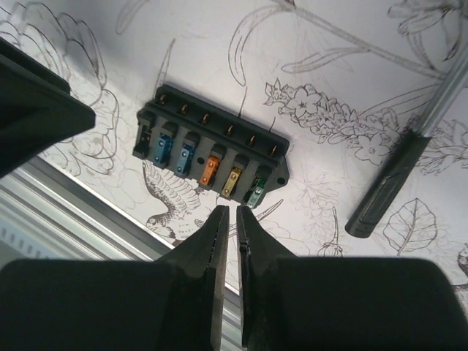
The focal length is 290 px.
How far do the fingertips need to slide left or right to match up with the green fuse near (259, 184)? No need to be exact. right by 19 millimeters
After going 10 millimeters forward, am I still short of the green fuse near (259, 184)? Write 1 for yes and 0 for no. 1
